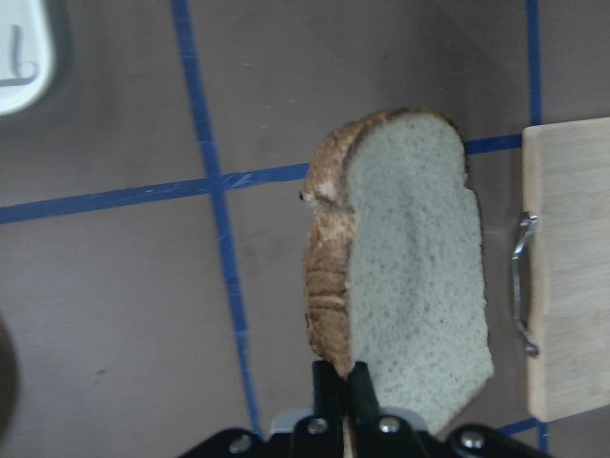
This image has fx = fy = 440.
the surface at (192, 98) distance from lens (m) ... 0.270
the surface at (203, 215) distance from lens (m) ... 0.284
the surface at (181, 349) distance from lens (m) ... 0.297
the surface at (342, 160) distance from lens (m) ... 0.143
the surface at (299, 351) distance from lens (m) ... 0.316
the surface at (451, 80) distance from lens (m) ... 0.305
